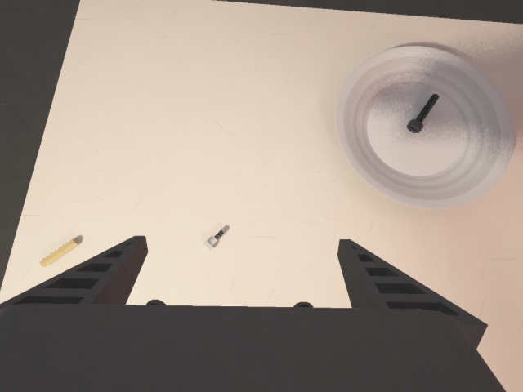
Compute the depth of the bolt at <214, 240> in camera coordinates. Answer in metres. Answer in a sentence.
Relative to the camera, the bolt at <214, 240> sits at a depth of 0.312 m.
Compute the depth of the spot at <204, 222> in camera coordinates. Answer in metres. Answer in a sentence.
Relative to the camera, the spot at <204, 222> sits at a depth of 0.324 m.
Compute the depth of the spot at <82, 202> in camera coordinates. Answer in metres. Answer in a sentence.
Relative to the camera, the spot at <82, 202> sits at a depth of 0.329 m.
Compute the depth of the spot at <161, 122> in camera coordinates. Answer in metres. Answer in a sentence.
Relative to the camera, the spot at <161, 122> sits at a depth of 0.350 m.
